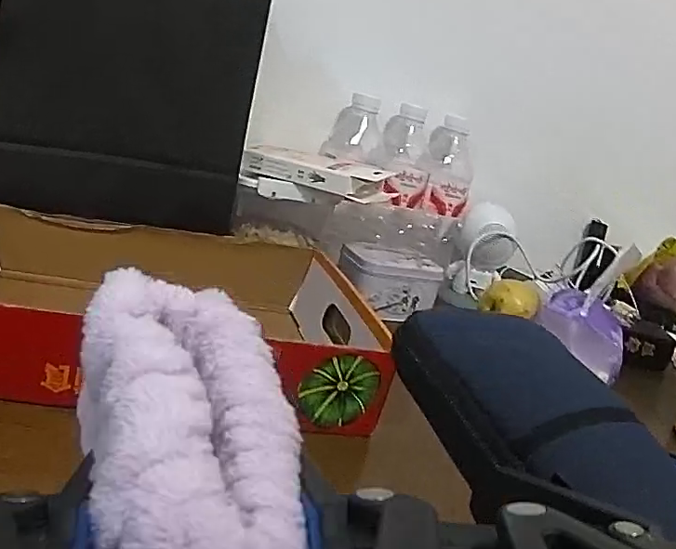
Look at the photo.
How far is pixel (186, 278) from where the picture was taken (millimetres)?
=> 654
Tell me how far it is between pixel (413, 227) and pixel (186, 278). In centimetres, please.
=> 29.9
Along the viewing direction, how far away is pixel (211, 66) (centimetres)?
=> 62.3
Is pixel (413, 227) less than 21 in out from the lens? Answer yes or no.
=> No
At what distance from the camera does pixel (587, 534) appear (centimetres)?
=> 9.4
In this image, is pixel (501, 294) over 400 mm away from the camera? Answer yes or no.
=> Yes
